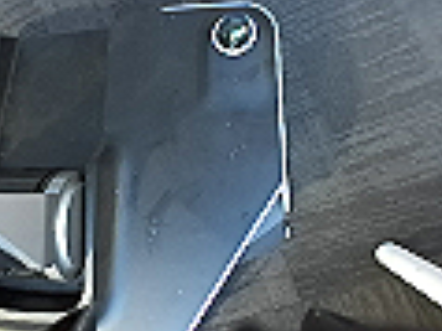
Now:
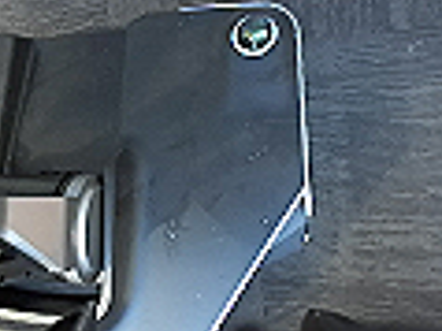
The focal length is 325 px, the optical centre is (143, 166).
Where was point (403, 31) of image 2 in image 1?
out of view
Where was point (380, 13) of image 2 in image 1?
out of view
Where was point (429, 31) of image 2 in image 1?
out of view
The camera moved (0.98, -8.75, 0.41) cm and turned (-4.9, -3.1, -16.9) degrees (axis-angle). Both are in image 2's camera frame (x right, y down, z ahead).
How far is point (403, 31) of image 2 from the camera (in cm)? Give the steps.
In image 1: out of view, so can't triangulate
Depth by eye ≈ 60.9 cm
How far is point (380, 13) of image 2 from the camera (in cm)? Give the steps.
In image 1: out of view, so can't triangulate
Depth by eye ≈ 62.2 cm
